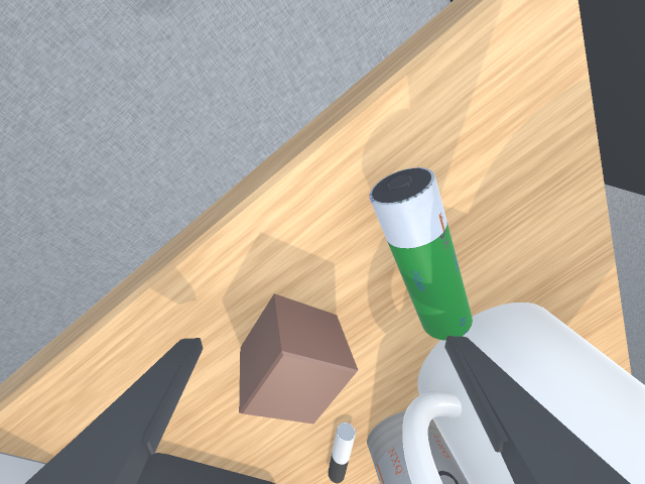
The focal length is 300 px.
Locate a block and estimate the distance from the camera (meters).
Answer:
(293,362), 0.093 meters

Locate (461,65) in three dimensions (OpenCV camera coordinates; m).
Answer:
(0.043, -0.054, 0.091)

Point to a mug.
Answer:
(547,376)

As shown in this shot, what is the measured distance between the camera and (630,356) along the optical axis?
164.5 centimetres

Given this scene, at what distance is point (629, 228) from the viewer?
1.133 metres

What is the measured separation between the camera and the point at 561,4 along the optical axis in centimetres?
9.0

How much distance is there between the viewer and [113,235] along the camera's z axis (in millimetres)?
719

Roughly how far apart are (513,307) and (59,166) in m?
0.829

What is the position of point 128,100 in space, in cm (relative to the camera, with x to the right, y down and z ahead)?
(-39.1, -28.5, 60.1)

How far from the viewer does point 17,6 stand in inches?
19.91

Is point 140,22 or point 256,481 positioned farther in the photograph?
point 140,22

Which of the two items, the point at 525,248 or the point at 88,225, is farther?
the point at 88,225

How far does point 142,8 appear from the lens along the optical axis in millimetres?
542

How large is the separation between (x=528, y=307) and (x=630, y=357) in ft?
7.471

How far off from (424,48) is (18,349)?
116.3 centimetres

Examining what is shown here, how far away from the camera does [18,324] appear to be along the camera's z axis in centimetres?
77.0

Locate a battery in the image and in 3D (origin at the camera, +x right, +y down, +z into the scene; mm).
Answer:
(423, 249), at (33, 2, 96)

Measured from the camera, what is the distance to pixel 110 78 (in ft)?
1.896

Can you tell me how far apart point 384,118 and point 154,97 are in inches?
26.73
